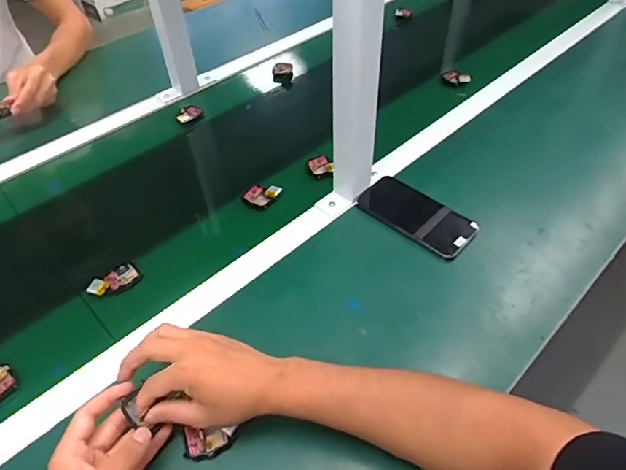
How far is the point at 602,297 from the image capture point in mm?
1332

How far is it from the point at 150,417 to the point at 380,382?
211mm

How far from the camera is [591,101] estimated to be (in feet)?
2.696

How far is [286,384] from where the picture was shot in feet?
1.326

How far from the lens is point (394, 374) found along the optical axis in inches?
16.53

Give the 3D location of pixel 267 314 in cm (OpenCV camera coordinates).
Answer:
(-5.5, 9.6, 55.6)

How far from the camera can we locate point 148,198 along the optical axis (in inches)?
47.31

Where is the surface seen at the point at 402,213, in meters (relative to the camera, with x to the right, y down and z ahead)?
(0.127, -0.030, 0.651)

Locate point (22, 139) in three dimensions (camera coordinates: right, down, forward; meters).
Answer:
(-0.523, -0.171, 0.827)

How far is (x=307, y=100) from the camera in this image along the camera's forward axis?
3.015 feet

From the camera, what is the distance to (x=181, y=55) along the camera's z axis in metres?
0.813

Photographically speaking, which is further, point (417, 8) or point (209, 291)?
point (417, 8)

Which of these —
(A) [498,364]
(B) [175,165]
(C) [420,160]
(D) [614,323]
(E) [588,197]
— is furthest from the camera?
(D) [614,323]

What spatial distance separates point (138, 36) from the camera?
1.036m

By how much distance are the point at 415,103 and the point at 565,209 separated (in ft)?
1.160

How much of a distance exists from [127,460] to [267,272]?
0.857ft

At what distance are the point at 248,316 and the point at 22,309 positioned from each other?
837 millimetres

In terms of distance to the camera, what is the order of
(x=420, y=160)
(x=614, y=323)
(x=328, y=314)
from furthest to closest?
(x=614, y=323), (x=420, y=160), (x=328, y=314)

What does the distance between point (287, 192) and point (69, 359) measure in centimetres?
34.5

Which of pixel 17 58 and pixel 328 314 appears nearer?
pixel 328 314

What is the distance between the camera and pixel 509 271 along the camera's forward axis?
57.6cm

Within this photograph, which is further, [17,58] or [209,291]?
[17,58]

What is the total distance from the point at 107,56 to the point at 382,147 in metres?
0.637
